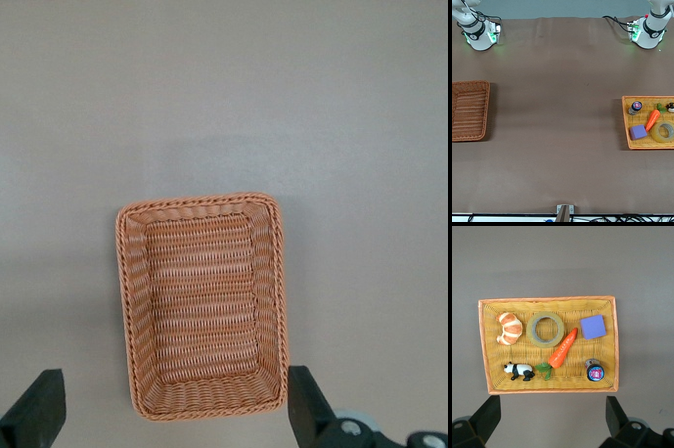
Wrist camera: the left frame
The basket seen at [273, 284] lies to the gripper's right.
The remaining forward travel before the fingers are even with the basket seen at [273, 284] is 15.8 inches.
